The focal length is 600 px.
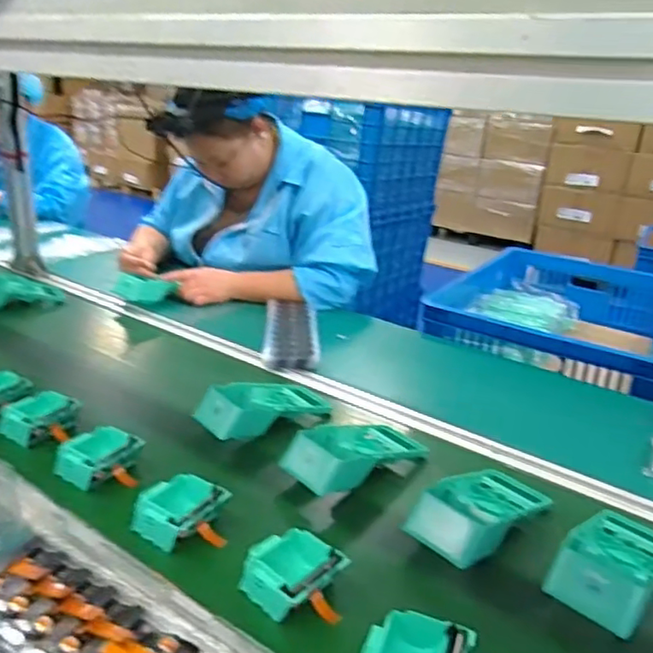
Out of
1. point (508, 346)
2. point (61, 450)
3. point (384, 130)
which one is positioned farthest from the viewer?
point (384, 130)

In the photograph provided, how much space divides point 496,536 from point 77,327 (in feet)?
3.259

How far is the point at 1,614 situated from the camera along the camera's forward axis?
1.566 ft

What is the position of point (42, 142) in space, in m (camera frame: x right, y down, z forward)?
(-0.954, -0.618, 2.028)

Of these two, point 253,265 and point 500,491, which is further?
point 253,265

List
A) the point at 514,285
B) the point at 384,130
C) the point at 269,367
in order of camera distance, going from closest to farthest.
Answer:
the point at 269,367, the point at 514,285, the point at 384,130

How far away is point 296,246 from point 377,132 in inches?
37.64

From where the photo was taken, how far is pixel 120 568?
0.527 metres

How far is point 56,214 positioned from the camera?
199.4cm

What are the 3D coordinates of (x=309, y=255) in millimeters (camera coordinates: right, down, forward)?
(-37, -157, 1327)

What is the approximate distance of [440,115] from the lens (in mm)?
2525

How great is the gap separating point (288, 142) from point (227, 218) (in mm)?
241

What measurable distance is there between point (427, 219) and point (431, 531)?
7.560 feet

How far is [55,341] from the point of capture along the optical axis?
1288 millimetres

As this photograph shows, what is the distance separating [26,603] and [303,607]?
0.233 meters

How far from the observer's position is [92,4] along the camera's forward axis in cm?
41.8

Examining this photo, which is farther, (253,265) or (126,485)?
(253,265)

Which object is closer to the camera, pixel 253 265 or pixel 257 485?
pixel 257 485

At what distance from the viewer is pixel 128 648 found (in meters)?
0.448

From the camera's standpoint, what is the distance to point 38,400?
32.20 inches

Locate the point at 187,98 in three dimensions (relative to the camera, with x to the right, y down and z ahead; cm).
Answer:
(-28.3, -46.5, 123.2)

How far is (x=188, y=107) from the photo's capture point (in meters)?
1.226

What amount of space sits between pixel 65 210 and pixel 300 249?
42.46 inches
